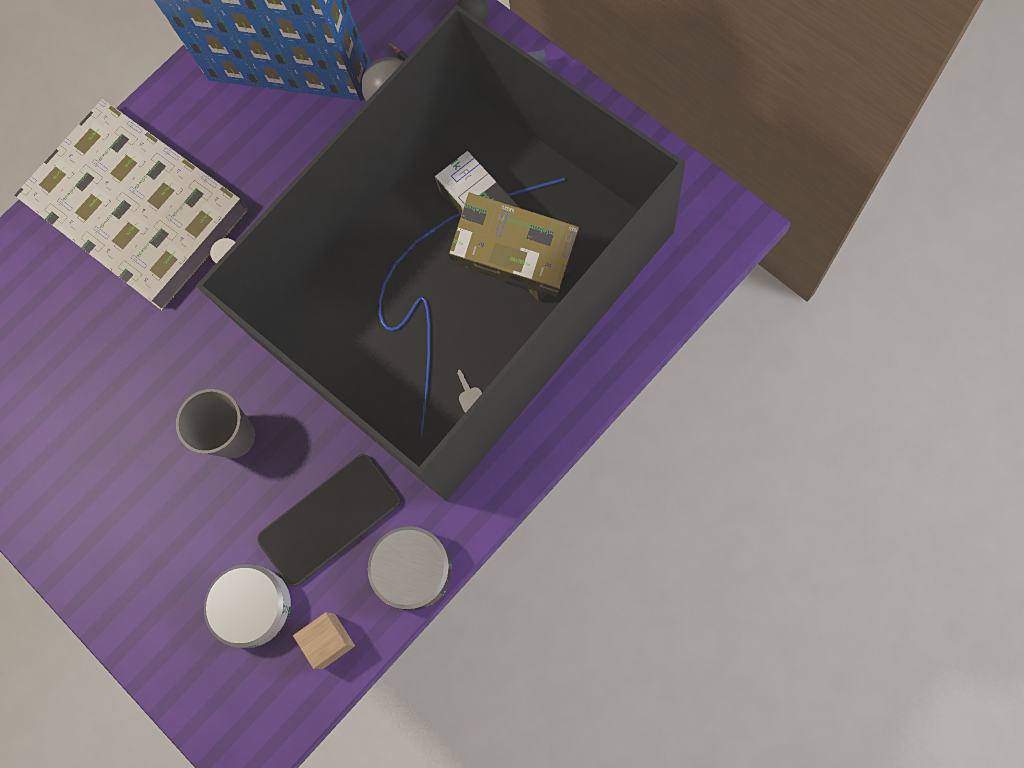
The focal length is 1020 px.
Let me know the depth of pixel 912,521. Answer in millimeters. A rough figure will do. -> 1818 millimetres.
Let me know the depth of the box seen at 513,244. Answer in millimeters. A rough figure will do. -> 1040 millimetres.
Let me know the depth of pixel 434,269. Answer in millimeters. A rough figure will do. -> 1179 millimetres.
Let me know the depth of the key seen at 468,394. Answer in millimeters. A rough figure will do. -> 1133 millimetres.
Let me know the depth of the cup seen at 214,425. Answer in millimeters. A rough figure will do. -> 1143 millimetres.
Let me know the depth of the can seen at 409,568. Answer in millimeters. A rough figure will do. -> 1059 millimetres.
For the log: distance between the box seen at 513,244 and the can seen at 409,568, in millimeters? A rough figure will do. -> 350 millimetres.
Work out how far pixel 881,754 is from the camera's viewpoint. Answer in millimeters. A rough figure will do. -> 1723 millimetres.
